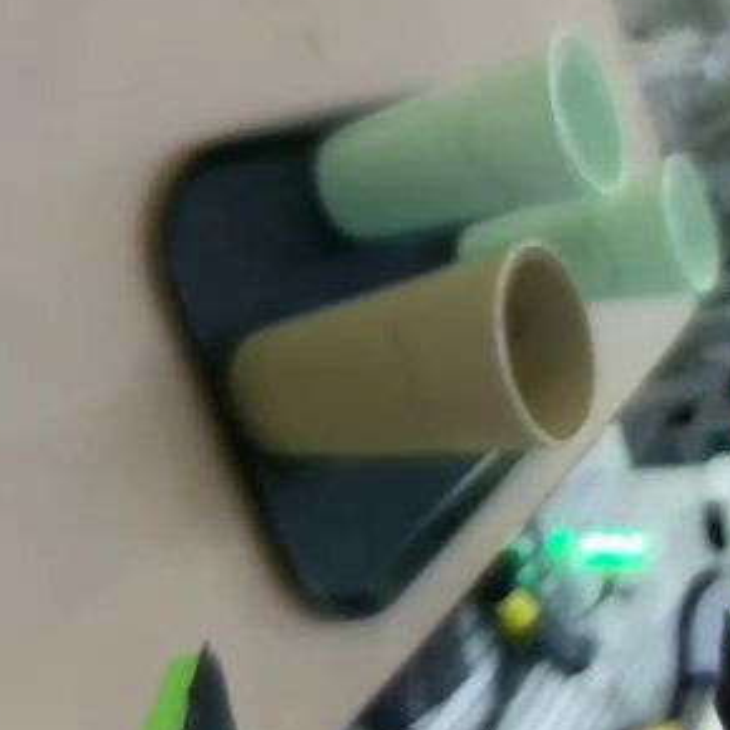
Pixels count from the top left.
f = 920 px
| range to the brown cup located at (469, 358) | 34.6 cm. |
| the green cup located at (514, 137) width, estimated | 7.0 cm. |
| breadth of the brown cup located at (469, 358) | 7.2 cm. |
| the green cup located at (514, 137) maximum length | 17.2 cm. |
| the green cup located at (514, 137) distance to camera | 43.2 cm. |
